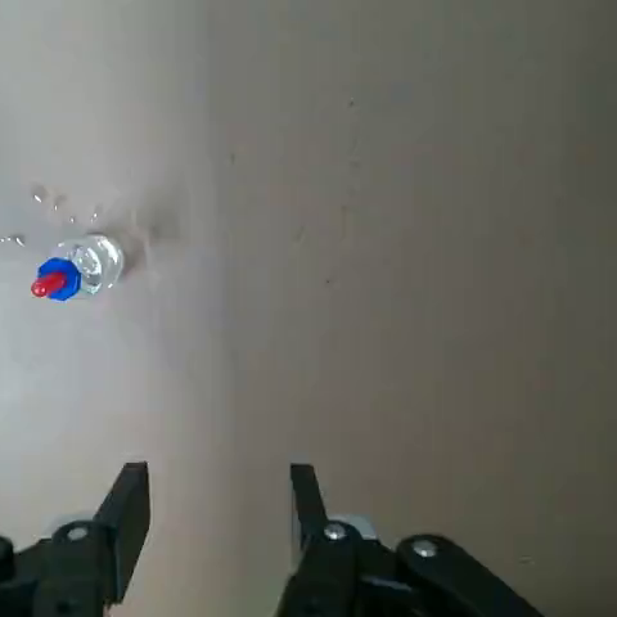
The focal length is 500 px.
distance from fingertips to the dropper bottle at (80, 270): 308 mm.
